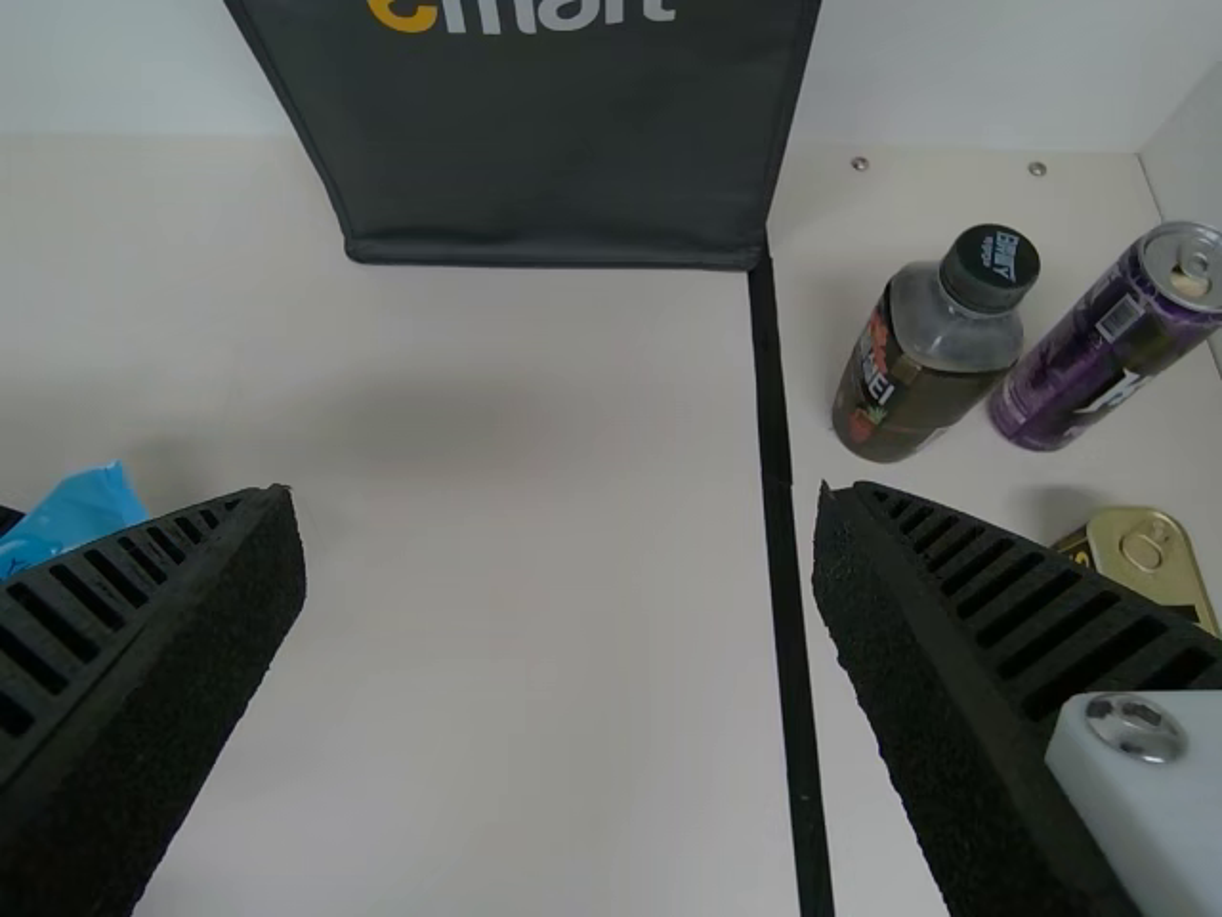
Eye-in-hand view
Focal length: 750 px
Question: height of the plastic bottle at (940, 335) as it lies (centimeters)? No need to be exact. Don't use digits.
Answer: seventeen centimetres

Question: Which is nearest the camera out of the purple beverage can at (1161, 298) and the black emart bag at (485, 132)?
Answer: the purple beverage can

